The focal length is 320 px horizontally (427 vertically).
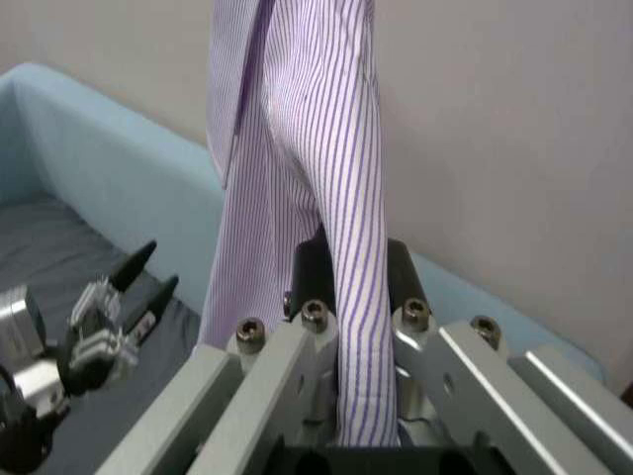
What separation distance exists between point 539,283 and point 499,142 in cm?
20.0

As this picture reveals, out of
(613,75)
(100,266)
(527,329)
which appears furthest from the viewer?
(100,266)

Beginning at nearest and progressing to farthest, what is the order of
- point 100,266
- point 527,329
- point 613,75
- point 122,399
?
point 613,75
point 527,329
point 122,399
point 100,266

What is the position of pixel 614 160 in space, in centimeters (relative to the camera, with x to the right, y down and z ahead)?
(41.7, -8.1, 43.9)

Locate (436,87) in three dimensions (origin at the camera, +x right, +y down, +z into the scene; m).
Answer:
(0.203, -0.188, 0.527)

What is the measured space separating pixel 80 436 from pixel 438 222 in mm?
849

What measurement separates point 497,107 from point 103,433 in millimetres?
937

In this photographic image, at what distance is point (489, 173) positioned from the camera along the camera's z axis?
531 millimetres

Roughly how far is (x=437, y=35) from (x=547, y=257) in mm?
328

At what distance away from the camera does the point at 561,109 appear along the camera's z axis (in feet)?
1.477

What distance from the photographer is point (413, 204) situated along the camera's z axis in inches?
24.55

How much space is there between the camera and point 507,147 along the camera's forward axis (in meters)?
0.503

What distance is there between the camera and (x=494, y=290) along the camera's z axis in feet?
1.964

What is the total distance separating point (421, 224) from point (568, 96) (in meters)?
0.268

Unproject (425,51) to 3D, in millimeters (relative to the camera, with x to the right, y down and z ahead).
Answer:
(182, -228, 516)

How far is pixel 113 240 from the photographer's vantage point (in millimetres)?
1217

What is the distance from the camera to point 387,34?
538 millimetres

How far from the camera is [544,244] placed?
52.2cm

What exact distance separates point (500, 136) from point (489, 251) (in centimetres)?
15.9

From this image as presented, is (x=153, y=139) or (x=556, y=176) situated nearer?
(x=556, y=176)

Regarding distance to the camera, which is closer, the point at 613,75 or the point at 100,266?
the point at 613,75

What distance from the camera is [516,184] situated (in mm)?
513

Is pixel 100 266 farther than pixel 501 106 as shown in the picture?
Yes
